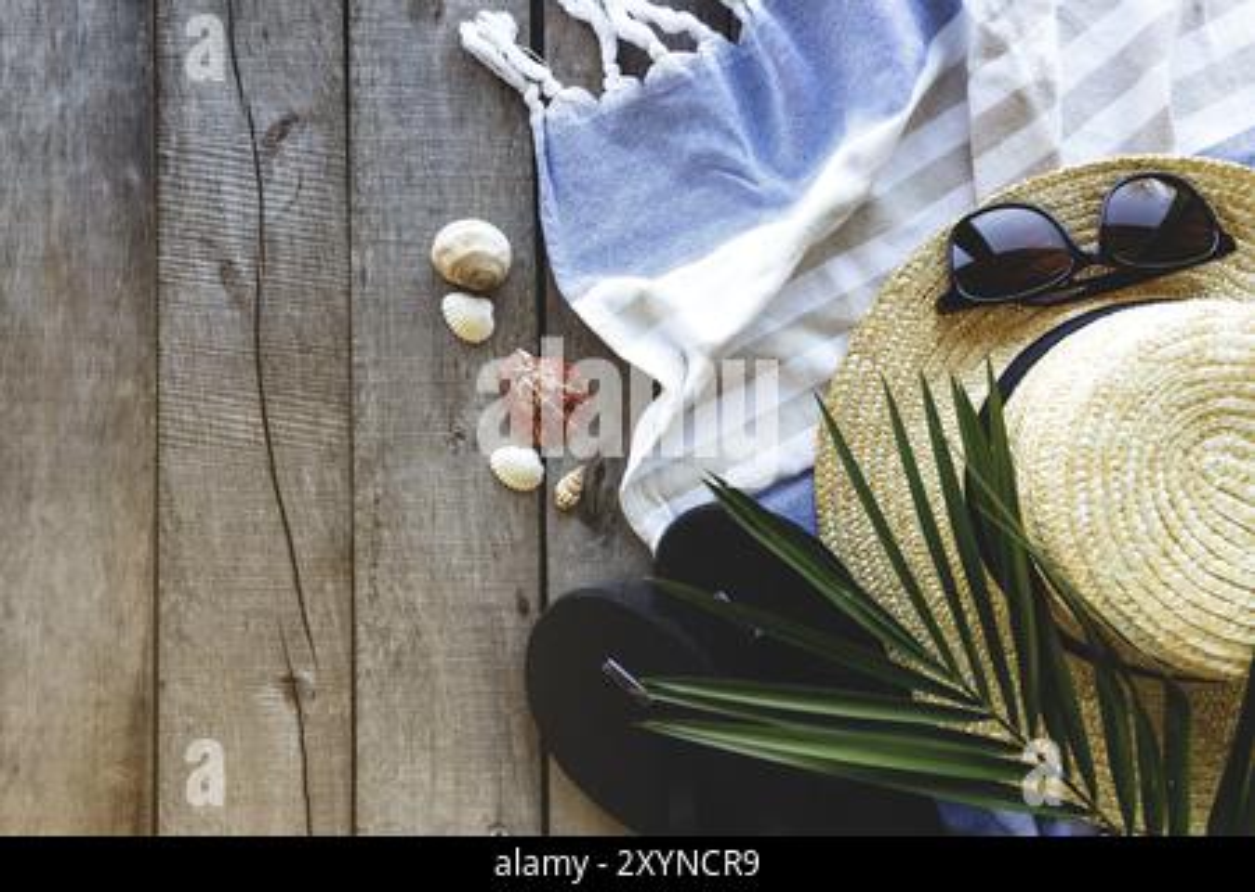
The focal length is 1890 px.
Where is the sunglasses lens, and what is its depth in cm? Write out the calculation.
Pixel: (1155, 224)
Opposite edges: (1103, 218), (1217, 232)
Size in the image = sqrt((1217 - 1103)**2 + (232 - 218)**2) = 115 px
Physical size ~ 5.8 cm
Distance = focal length * physical size / size in the image = 1890 * 5.8 / 115 = 95.3 cm
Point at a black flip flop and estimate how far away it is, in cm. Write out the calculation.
Pixel: (653, 765)
Opposite edges: (531, 639), (924, 832)
Size in the image = sqrt((924 - 531)**2 + (832 - 639)**2) = 438 px
Physical size ~ 23.8 cm
Distance = focal length * physical size / size in the image = 1890 * 23.8 / 438 = 102.7 cm
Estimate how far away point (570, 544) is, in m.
1.07
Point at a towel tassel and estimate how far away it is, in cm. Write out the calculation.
Pixel: (508, 57)
Opposite edges: (472, 20), (550, 98)
Size in the image = sqrt((550 - 472)**2 + (98 - 20)**2) = 110 px
Physical size ~ 6.2 cm
Distance = focal length * physical size / size in the image = 1890 * 6.2 / 110 = 106.5 cm
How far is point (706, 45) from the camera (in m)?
1.06
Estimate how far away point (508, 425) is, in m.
1.06
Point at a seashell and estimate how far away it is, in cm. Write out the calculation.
Pixel: (472, 255)
Opposite edges: (433, 243), (508, 266)
Size in the image = sqrt((508 - 433)**2 + (266 - 243)**2) = 78 px
Physical size ~ 4.3 cm
Distance = focal length * physical size / size in the image = 1890 * 4.3 / 78 = 104.2 cm
